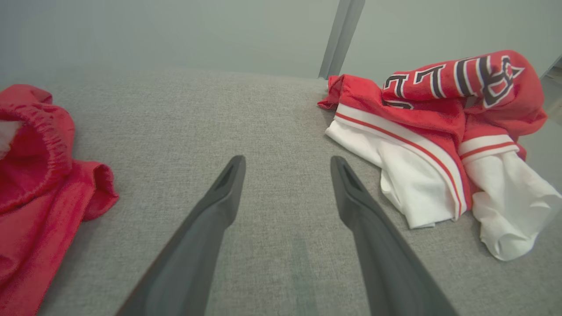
Operator: Estimate depth: the surface at 187,237. Give it in cm. No need to be exact.
Robot: 6
Operator: Estimate depth: the surface at 274,102. Give it in cm. No need to be exact.
Robot: 26
Operator: Estimate depth: the surface at 106,240. Give it in cm. No need to be exact.
Robot: 12
